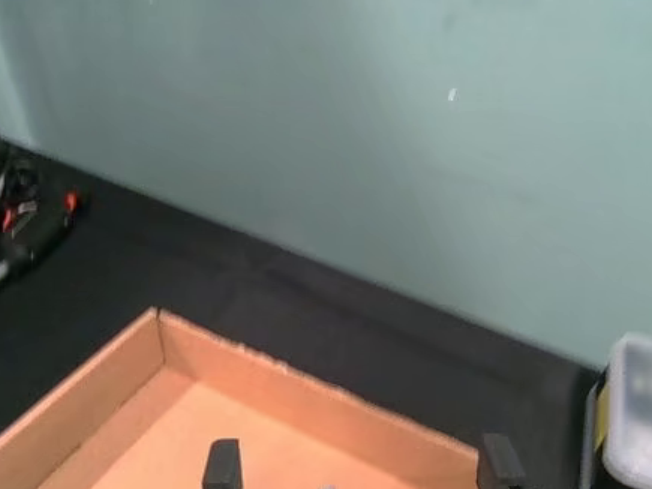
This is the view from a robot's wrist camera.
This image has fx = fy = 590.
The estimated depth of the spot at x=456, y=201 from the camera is 0.66 metres.
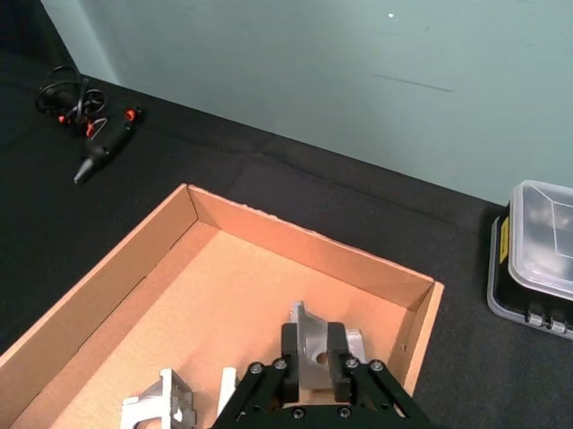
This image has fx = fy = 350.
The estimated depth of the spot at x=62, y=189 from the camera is 0.34 metres.
